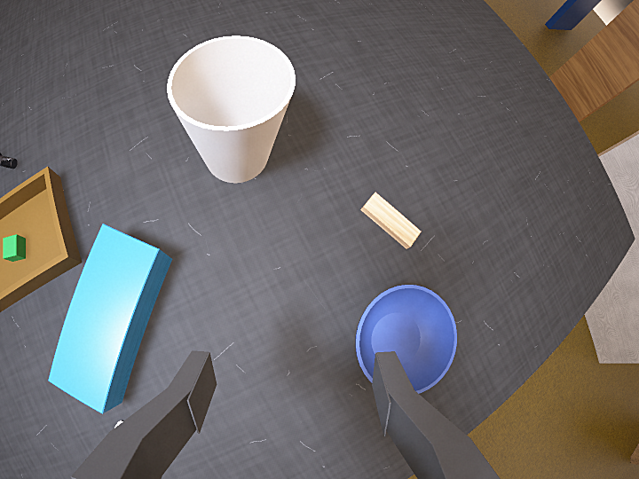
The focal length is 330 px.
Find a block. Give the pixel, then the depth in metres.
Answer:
(390,220), 0.304 metres

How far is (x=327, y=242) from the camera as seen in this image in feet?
0.984

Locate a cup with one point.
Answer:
[232, 98]

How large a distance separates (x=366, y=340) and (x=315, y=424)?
0.289 feet

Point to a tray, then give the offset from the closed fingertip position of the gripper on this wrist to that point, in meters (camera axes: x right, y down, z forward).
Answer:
(39, 235), offset (-0.264, -0.060, 0.111)

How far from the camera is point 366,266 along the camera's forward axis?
0.988ft

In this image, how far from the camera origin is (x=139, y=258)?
0.224 meters

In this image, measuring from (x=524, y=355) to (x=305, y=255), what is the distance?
27.3 centimetres

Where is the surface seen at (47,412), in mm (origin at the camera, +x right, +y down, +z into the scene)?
(-259, 164, 209)

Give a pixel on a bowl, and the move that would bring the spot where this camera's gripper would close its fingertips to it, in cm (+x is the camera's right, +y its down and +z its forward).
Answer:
[408, 333], offset (9.4, 3.0, 15.5)

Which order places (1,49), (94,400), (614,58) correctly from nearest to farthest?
(94,400)
(1,49)
(614,58)

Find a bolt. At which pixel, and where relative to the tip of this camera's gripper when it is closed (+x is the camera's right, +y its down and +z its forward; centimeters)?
(8, 161), offset (-32.8, -14.1, 10.7)

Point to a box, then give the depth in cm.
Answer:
(107, 318), 20.9 cm

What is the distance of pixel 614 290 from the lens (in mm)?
891

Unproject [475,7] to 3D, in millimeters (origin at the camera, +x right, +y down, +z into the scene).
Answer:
(289, -430, 461)

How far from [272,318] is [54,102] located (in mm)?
357

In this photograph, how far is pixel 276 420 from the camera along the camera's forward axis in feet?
0.831

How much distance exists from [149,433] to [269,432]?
0.197 meters

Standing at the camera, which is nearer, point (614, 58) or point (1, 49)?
point (1, 49)

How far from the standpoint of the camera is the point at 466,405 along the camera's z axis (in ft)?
0.935

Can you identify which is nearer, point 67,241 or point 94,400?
point 94,400

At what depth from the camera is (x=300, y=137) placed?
0.321 meters

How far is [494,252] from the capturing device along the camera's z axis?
1.090 feet
